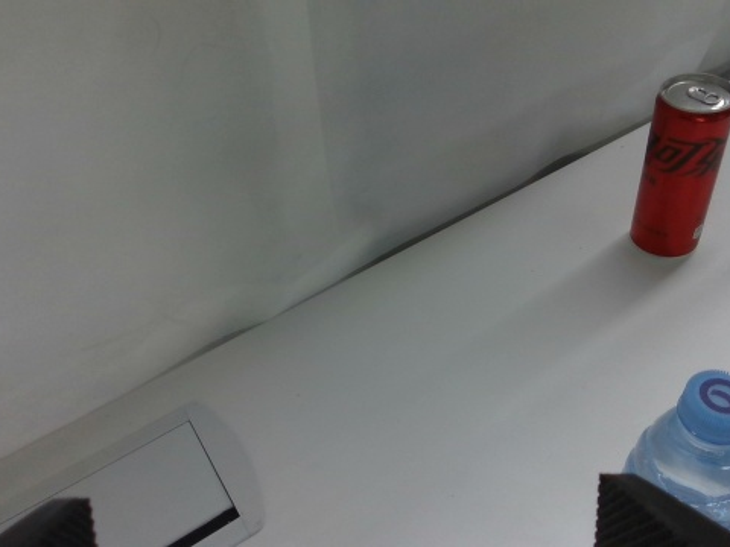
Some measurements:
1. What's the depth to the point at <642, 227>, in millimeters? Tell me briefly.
The point at <642, 227> lies at roughly 542 mm from the camera.
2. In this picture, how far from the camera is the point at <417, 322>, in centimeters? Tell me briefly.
Measured from the camera, the point at <417, 322> is 54.1 cm away.
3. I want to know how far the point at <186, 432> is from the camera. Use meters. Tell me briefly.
In this image, the depth of the point at <186, 432> is roughly 0.509 m.
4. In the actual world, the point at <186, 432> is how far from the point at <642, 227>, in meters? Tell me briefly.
The estimated distance from the point at <642, 227> to the point at <186, 432> is 0.384 m.
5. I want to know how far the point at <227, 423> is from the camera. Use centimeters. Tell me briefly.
From where the picture was taken, the point at <227, 423> is about 51.1 cm away.
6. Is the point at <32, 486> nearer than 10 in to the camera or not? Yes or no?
No
